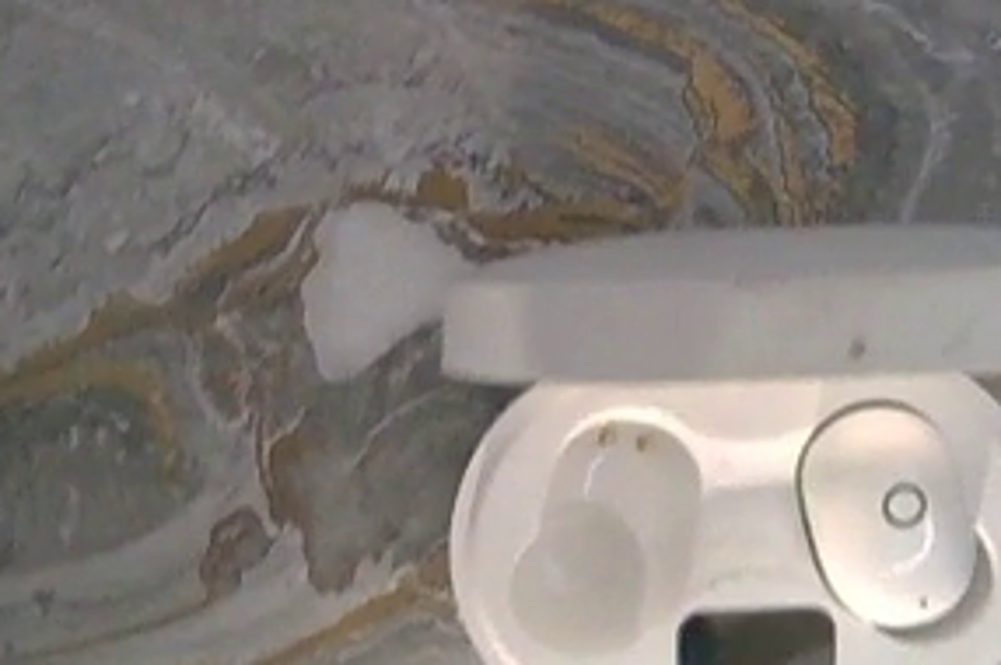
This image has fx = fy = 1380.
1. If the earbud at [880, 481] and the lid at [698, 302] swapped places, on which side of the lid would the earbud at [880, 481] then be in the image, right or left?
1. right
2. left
2.
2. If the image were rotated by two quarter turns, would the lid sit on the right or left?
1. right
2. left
2.
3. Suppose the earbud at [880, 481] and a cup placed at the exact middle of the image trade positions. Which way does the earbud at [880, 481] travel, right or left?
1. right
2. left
2.
